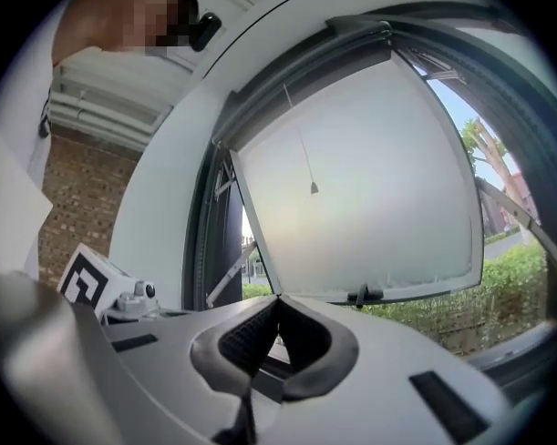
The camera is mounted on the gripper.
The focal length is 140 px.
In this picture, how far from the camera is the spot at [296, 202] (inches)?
20.1 in.

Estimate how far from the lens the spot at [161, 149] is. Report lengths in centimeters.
42.9 cm.

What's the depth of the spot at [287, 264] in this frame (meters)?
0.567 m.

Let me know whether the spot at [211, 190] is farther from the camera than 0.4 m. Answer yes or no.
Yes.

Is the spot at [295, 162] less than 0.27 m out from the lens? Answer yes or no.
No.

